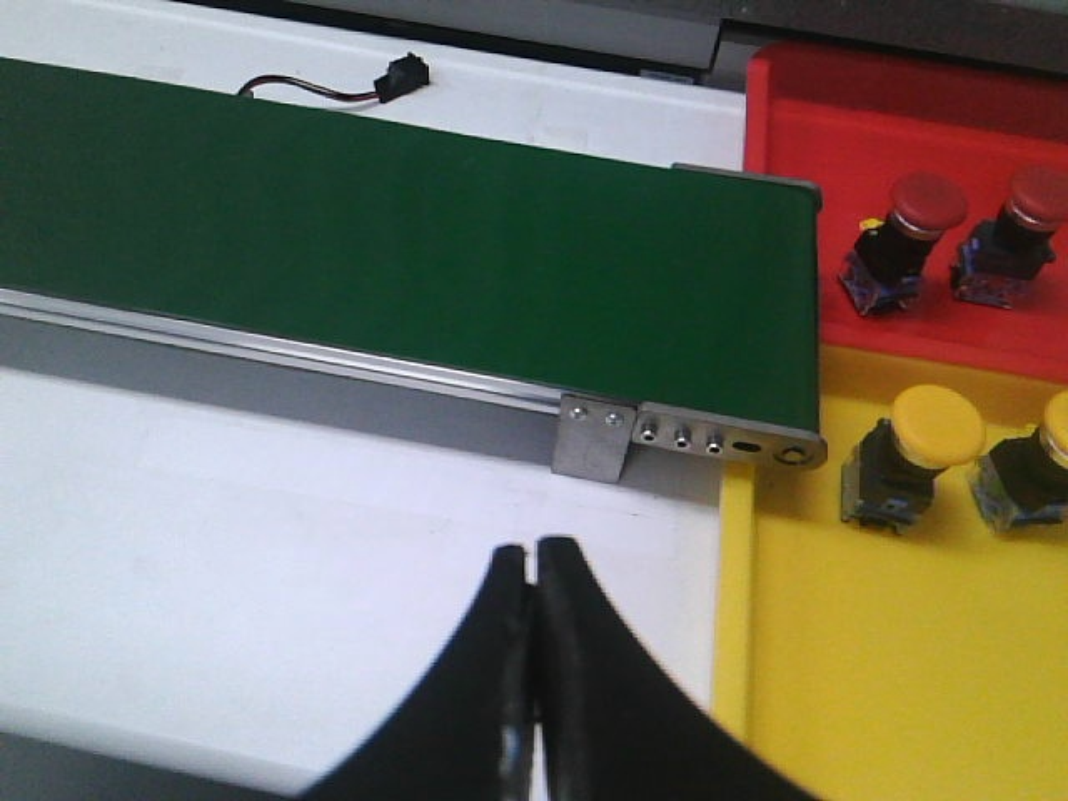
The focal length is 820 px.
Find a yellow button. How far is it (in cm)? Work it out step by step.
Pixel: (937, 421)
Opposite edges: (893, 426), (983, 426)
Size in pixels = 983 − 893 = 90 px
Physical size ≈ 3.6 cm
Depth = focal length × physical size / size in pixels = 820 × 3.6 / 90 = 32.8 cm
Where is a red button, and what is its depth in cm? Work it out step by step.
Pixel: (928, 201)
Opposite edges: (891, 201), (965, 201)
Size in pixels = 965 − 891 = 74 px
Physical size ≈ 3.6 cm
Depth = focal length × physical size / size in pixels = 820 × 3.6 / 74 = 39.9 cm
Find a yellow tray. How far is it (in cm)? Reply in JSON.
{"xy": [891, 666], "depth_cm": 35.7}
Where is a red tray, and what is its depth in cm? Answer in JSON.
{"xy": [846, 120], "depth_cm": 56.8}
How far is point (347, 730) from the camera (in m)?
0.33
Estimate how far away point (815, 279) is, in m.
0.40
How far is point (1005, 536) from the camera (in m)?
0.40
